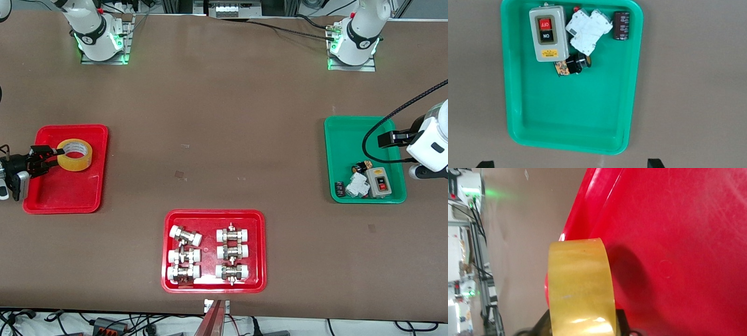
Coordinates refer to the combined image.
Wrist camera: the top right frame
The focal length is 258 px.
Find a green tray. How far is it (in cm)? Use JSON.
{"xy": [573, 117], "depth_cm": 57.1}
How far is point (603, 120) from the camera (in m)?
0.564
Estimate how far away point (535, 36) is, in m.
0.464
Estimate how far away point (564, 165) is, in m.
0.619
